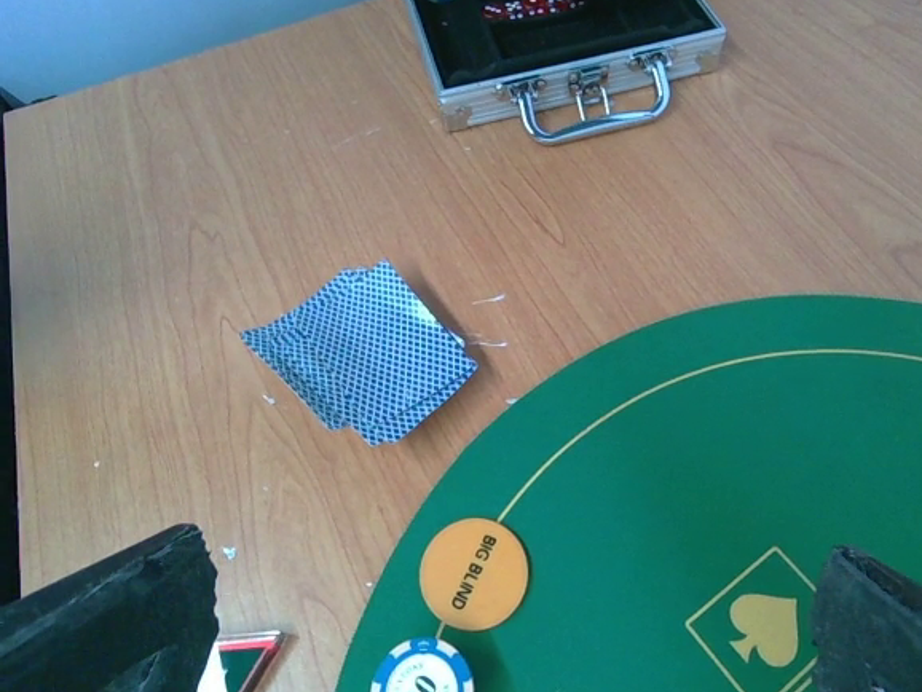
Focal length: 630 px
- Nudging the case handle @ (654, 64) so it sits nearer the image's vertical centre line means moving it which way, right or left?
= left
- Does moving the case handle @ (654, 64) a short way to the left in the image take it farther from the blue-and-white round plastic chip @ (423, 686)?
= no
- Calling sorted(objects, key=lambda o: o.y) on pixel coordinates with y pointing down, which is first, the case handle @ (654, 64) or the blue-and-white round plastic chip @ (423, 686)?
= the case handle
